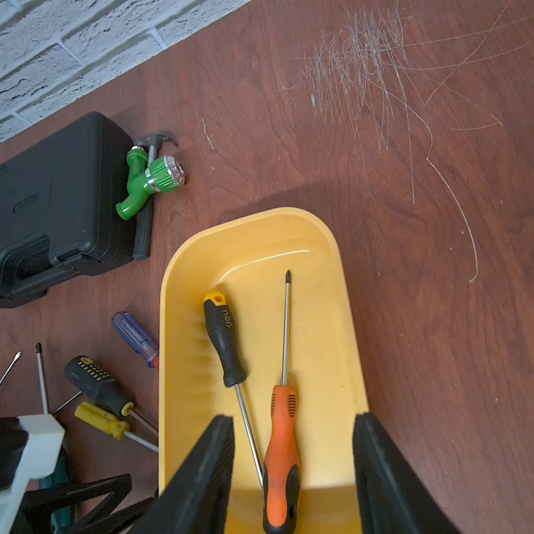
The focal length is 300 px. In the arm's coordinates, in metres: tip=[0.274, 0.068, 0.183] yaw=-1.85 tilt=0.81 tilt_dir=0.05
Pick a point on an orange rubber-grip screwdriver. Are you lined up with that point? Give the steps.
Orange rubber-grip screwdriver: at (281, 470)
Spot straight below the gripper: (362, 387)
Gap right in the image ≈ -0.066 m
Gap up in the image ≈ -0.060 m
Image right, in the arm's axes = (cos(yaw), sin(yaw)) = (cos(-1.85), sin(-1.85)) = (-0.276, -0.961)
Image up, in the arm's axes = (-sin(yaw), cos(yaw)) = (0.961, -0.276)
Move = gap right · image right + gap up · image up = -0.066 · (-0.276, -0.961) + (-0.060) · (0.961, -0.276) = (-0.039, 0.080) m
Goal = tip + move = (0.274, 0.068) + (-0.039, 0.080) = (0.235, 0.148) m
Distance to move = √((-0.039)² + 0.080²) = 0.089 m
Lined up (within 0.02 m)? 0.089 ≥ 0.02, so no
